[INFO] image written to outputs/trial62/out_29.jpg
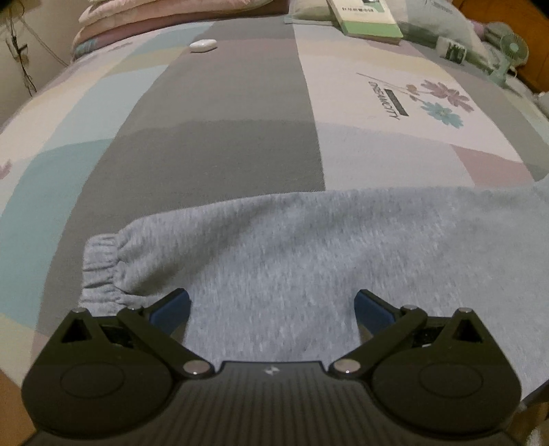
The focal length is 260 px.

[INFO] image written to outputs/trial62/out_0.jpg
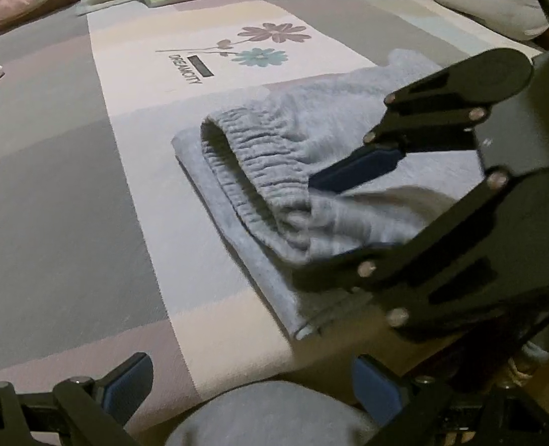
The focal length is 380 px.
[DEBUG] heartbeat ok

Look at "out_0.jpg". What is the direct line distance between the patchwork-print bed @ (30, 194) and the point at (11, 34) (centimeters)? 71.2 cm
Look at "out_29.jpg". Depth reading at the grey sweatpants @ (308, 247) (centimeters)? 16.4 cm
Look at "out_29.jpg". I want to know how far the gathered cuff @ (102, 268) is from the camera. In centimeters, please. 13.6 cm
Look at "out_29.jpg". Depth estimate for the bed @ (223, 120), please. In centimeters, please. 25.4 cm
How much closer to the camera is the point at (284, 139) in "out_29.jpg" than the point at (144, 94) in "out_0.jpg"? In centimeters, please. 15.8 cm
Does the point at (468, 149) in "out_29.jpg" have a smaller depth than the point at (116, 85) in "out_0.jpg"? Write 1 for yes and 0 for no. 1
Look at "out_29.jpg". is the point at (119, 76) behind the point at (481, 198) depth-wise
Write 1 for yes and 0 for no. 1
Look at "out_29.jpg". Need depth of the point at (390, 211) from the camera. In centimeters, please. 17.6 cm
